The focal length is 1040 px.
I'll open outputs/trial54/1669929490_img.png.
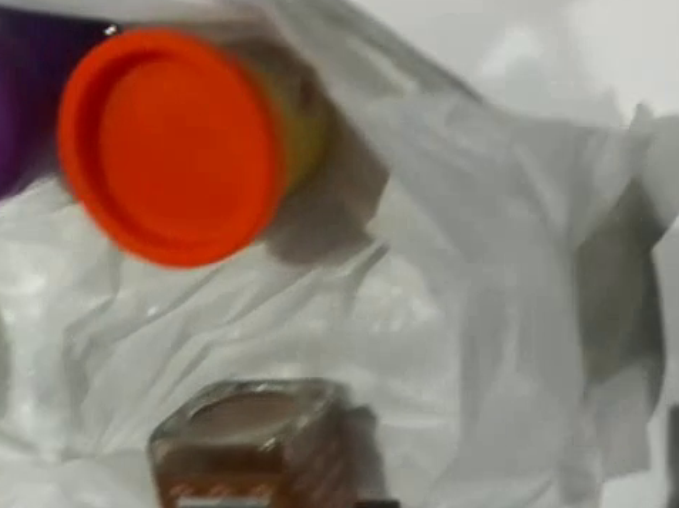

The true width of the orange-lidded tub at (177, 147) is 5.3 cm.
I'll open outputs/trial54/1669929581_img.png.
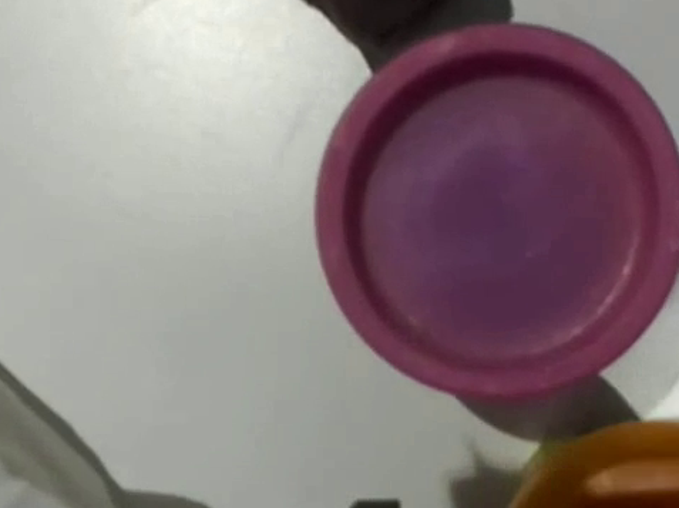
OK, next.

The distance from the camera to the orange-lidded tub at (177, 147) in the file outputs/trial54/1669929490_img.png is 23.1 cm.
